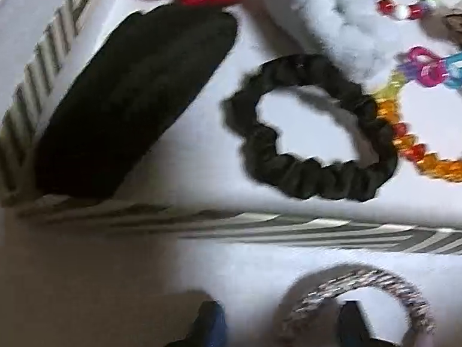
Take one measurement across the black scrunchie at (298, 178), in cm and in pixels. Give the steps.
Physical size ≈ 5.2 cm
Edges: (269, 184), (356, 84)
Size in pixels = √((356 - 269)² + (184 - 84)²) = 133 px
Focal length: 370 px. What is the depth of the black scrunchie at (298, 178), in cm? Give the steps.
Depth = focal length × physical size / size in pixels = 370 × 5.2 / 133 = 14.5 cm
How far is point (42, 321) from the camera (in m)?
0.118
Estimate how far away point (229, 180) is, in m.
0.143
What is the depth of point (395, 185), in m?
0.150
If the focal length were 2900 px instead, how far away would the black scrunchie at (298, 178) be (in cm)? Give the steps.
Depth = focal length × physical size / size in pixels = 2900 × 5.2 / 133 = 113.4 cm
